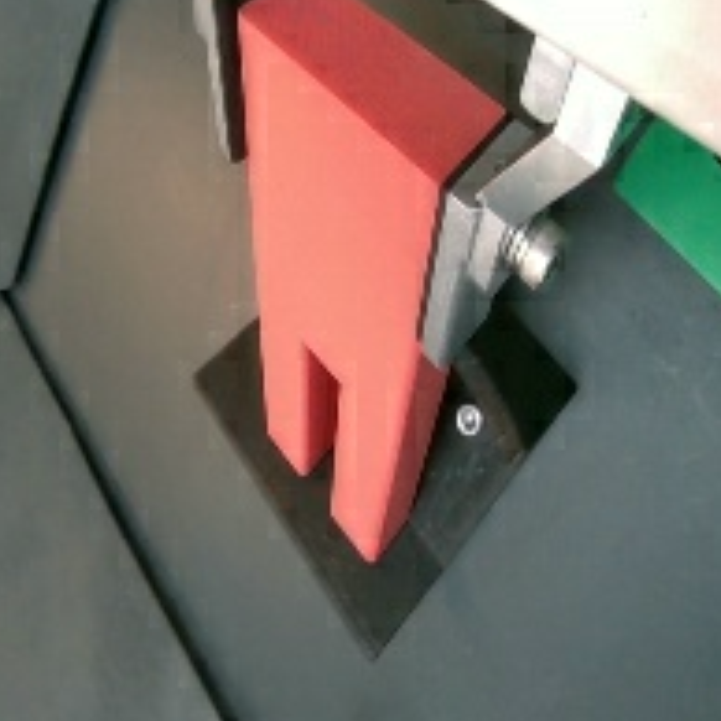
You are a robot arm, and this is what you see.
### camera to the spot at [607, 641] longer than camera to the spot at [206, 652]?
nope

### camera to the spot at [53, 637] longer than camera to the spot at [581, 577]?
yep

### camera to the spot at [35, 113] longer than camera to the spot at [228, 403]?
yep

### What's the camera's distance to the spot at [172, 117], in millimetres? Just the number.
300

### Let me check the distance from the spot at [53, 637] to the spot at [172, 117]. Answer in millimetres. Just the number.
230

